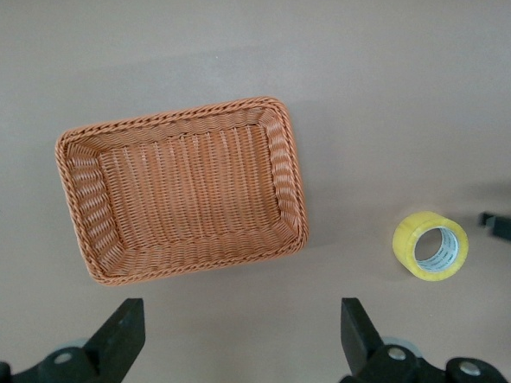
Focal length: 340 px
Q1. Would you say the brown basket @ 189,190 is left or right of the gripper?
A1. Left

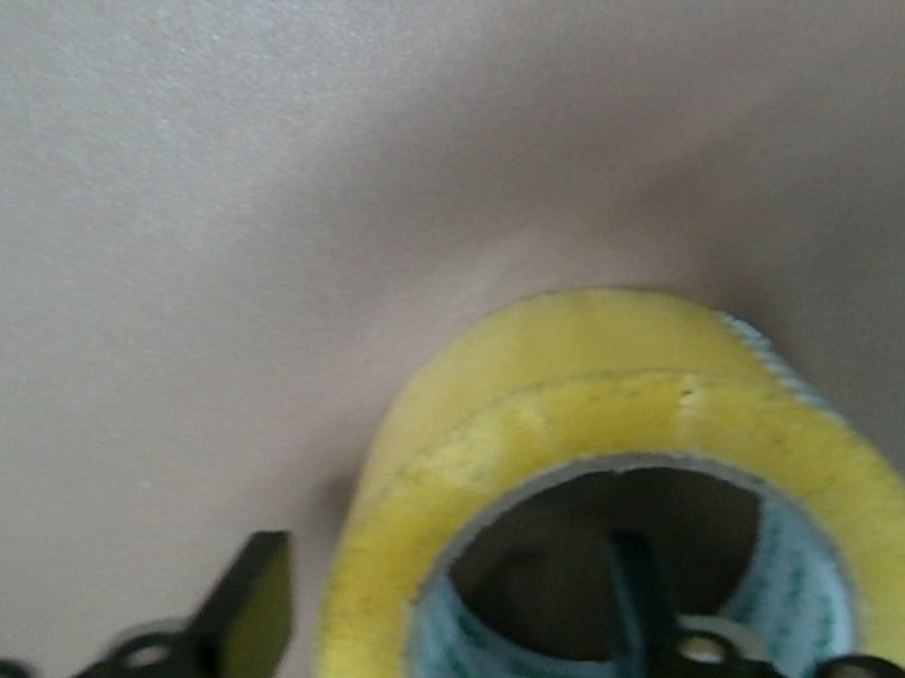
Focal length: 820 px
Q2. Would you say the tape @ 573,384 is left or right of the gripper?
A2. Right

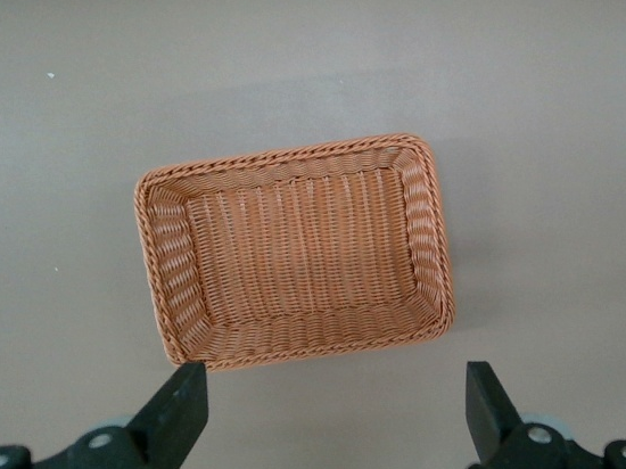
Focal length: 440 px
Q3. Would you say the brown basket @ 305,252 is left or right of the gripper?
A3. Left

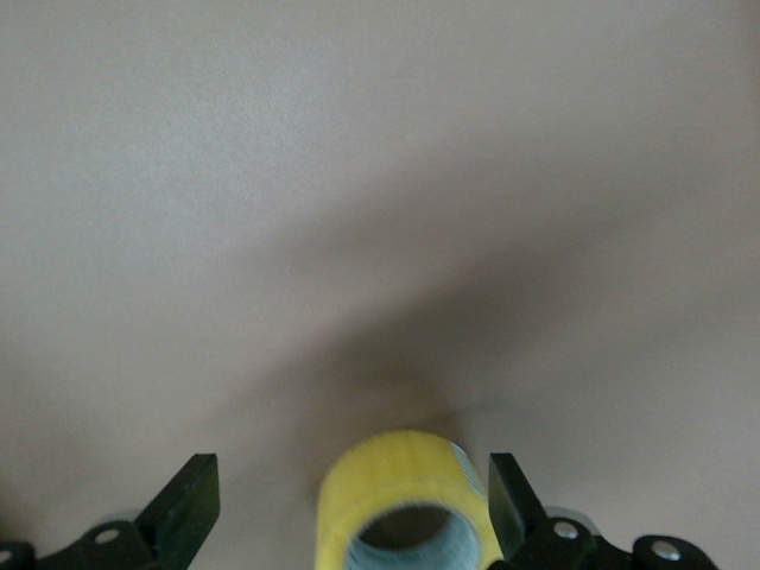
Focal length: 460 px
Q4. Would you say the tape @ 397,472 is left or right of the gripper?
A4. Right

